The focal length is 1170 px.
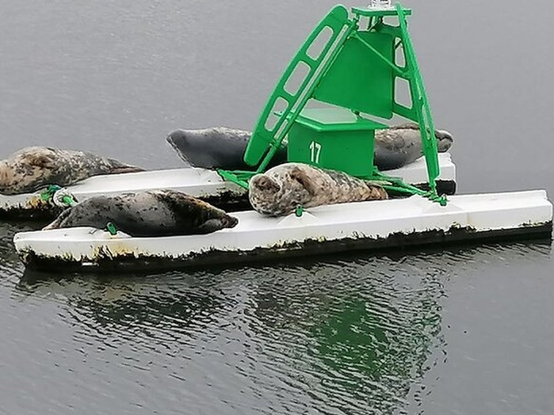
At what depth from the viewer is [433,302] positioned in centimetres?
1948

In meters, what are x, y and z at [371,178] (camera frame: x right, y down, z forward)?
(1.85, -0.57, 22.88)

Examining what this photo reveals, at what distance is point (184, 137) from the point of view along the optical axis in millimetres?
23562

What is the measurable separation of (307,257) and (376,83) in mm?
4050

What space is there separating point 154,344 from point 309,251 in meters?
4.14

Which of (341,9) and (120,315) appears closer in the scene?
(120,315)

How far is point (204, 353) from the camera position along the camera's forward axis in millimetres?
17428

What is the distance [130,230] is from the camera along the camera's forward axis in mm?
19775

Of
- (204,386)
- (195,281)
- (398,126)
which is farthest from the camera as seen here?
(398,126)

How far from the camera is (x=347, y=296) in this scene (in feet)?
63.9

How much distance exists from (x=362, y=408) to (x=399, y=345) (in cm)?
223

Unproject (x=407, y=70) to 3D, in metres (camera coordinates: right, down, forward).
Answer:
(2.47, -2.60, 22.07)

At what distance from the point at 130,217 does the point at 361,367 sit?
16.3 ft

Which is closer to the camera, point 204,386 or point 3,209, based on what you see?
point 204,386

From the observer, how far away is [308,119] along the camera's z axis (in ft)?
74.7

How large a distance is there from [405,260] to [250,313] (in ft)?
11.7

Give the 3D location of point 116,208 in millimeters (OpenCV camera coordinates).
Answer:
(-2725, 20, 19757)

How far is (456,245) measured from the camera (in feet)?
71.1

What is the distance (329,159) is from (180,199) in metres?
3.88

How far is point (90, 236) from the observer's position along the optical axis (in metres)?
19.8

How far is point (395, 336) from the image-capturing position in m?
18.3

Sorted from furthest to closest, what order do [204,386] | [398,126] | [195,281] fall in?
1. [398,126]
2. [195,281]
3. [204,386]

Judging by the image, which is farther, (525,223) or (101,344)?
(525,223)
